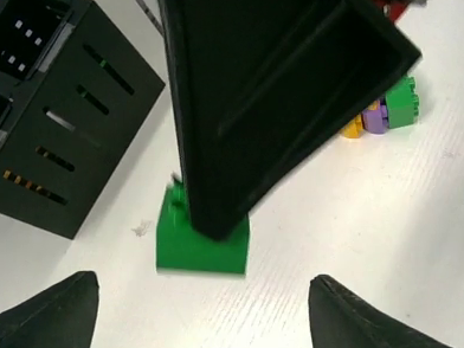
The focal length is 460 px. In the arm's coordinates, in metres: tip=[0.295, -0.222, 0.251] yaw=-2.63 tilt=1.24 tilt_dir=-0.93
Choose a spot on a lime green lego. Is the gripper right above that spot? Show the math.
Lime green lego: pixel (401, 100)
Going straight down, the gripper lands at: (319, 347)
Error right in the image ≈ 0.082 m
Error up in the image ≈ 0.178 m
Image right, in the arm's axes = (cos(yaw), sin(yaw)) = (cos(-2.63), sin(-2.63)) = (-0.872, -0.490)
Image up, in the arm's axes = (-sin(yaw), cos(yaw)) = (0.490, -0.872)
Move = error right * image right + error up * image up = 0.082 * (-0.872, -0.490) + 0.178 * (0.490, -0.872) = (0.016, -0.195) m
New position = tip + move = (0.295, -0.222) + (0.016, -0.195) = (0.311, -0.417) m
Length of the move = sqrt(0.016^2 + (-0.195)^2) = 0.196 m
Lined up (within 0.02 m)? 0.196 >= 0.02, so no
